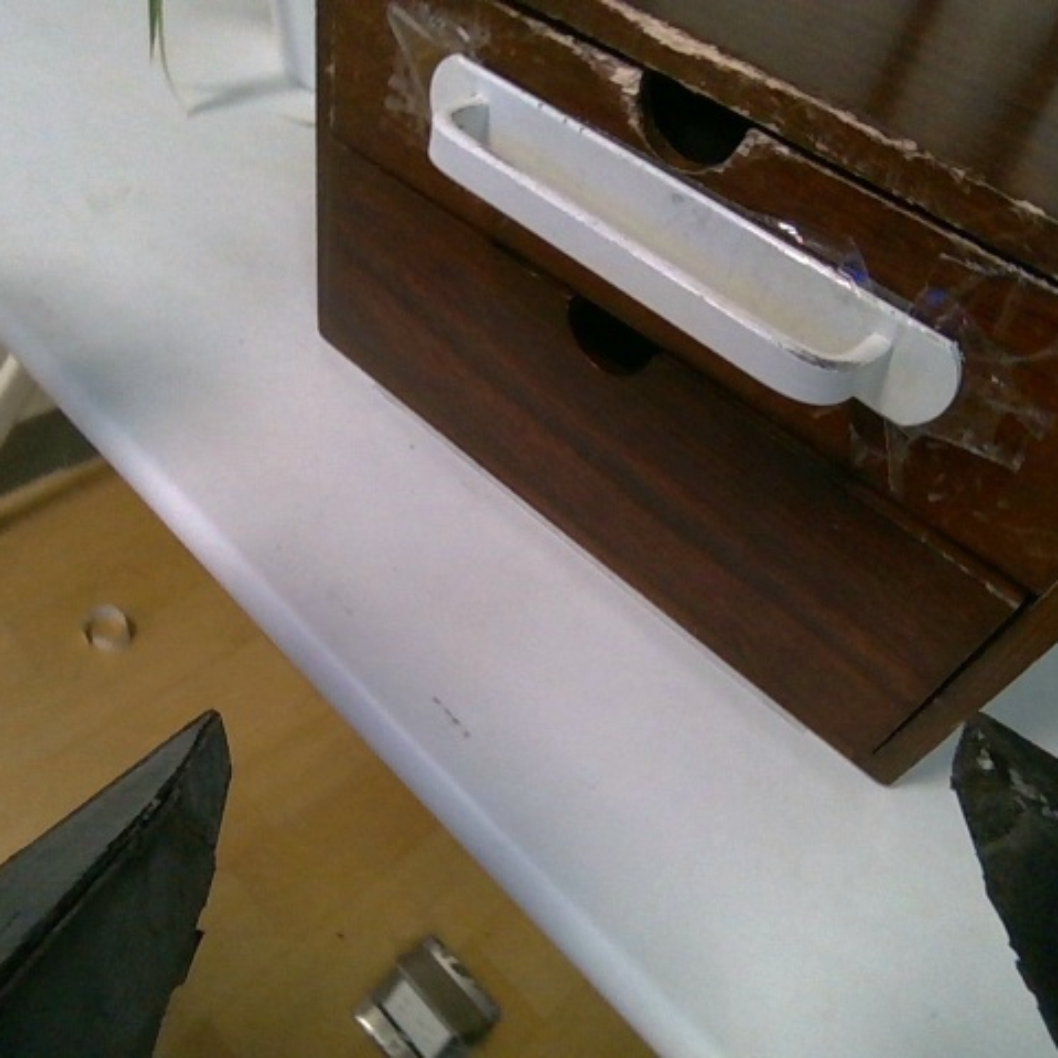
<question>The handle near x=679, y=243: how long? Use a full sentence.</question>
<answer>The longest visible dimension of the handle near x=679, y=243 is 185 mm.</answer>
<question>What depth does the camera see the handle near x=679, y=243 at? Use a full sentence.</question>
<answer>From the look of it, the handle near x=679, y=243 is 271 mm from the camera.</answer>
